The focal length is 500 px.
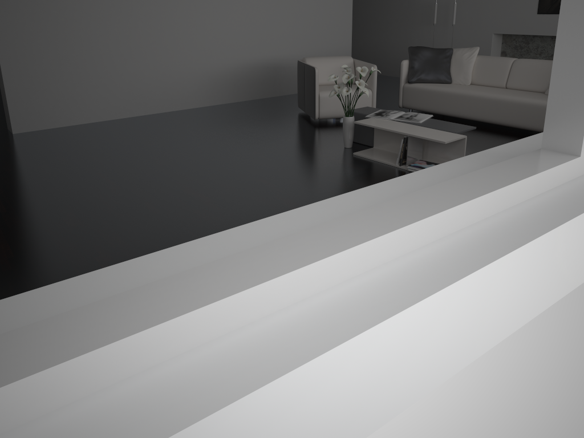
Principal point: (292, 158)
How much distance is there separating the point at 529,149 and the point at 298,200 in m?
2.10

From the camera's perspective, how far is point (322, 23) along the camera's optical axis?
795 centimetres

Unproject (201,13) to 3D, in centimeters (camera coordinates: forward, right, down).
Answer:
(667, -120, -193)

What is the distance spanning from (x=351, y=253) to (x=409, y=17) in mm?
8896

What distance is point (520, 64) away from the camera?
5791mm

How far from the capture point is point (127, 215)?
11.1 feet

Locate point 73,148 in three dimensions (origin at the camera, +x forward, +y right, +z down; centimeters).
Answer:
(501, -218, -10)

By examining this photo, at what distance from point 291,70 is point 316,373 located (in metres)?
6.69

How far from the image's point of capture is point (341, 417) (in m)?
1.51

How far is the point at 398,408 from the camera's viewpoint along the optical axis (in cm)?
170

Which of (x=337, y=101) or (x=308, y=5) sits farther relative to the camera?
(x=308, y=5)

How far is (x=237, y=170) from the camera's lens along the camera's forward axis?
4.28 m

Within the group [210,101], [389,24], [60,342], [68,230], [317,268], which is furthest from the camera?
[389,24]

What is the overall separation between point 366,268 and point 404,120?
3.79 m

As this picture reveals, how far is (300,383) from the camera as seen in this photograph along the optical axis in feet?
4.47

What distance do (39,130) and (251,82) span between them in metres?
2.92

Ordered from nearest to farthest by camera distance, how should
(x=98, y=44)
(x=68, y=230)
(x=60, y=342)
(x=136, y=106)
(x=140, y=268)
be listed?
(x=60, y=342), (x=140, y=268), (x=68, y=230), (x=98, y=44), (x=136, y=106)

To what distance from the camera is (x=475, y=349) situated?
1946 mm

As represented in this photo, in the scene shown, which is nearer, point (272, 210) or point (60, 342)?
point (60, 342)

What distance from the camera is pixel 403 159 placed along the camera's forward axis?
4.26 m

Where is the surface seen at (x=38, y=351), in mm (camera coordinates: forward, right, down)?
(625, -315, 240)

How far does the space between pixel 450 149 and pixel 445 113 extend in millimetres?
1889

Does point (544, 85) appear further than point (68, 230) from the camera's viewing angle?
Yes
